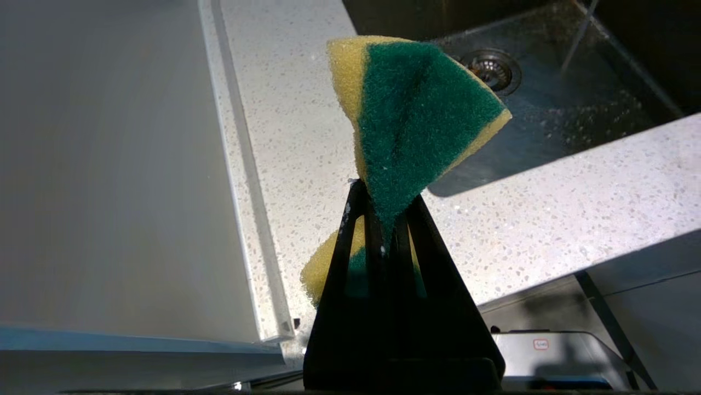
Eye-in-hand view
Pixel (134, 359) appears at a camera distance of 167 mm.
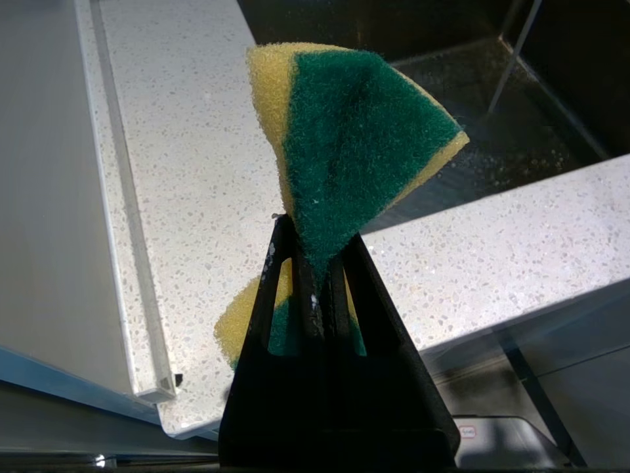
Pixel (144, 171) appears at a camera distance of 371 mm.
